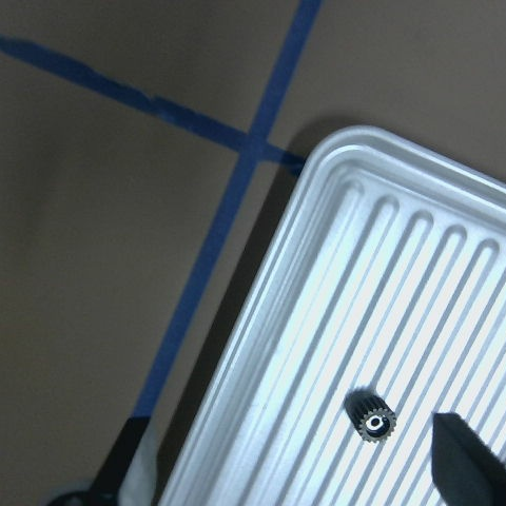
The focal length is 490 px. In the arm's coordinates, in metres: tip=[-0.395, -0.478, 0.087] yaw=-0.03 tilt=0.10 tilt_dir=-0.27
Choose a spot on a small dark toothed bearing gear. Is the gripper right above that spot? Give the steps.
Small dark toothed bearing gear: at (374, 421)
Going straight down, the gripper lands at: (259, 339)
Gap right in the image ≈ 0.061 m
Gap up in the image ≈ -0.047 m
Image right, in the arm's axes = (cos(yaw), sin(yaw)) = (cos(-0.03), sin(-0.03)) = (1.000, -0.030)
Image up, in the arm's axes = (-sin(yaw), cos(yaw)) = (0.030, 1.000)
Move = gap right · image right + gap up · image up = 0.061 · (1.000, -0.030) + (-0.047) · (0.030, 1.000) = (0.060, -0.049) m
Target = tip + move = (-0.395, -0.478) + (0.060, -0.049) = (-0.335, -0.527) m
Distance to move = √(0.060² + (-0.049)²) = 0.077 m
Lined up (within 0.02 m)? 0.077 ≥ 0.02, so no
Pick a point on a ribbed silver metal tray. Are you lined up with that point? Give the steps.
Ribbed silver metal tray: at (416, 281)
Going straight down, the gripper lands at: (259, 339)
Gap right in the image ≈ 0.084 m
Gap up in the image ≈ 0.028 m
Image right, in the arm's axes = (cos(yaw), sin(yaw)) = (cos(-0.03), sin(-0.03)) = (1.000, -0.030)
Image up, in the arm's axes = (-sin(yaw), cos(yaw)) = (0.030, 1.000)
Move = gap right · image right + gap up · image up = 0.084 · (1.000, -0.030) + 0.028 · (0.030, 1.000) = (0.085, 0.025) m
Target = tip + move = (-0.395, -0.478) + (0.085, 0.025) = (-0.310, -0.453) m
Distance to move = √(0.085² + 0.025²) = 0.089 m
Lined up (within 0.02 m)? 0.089 ≥ 0.02, so no
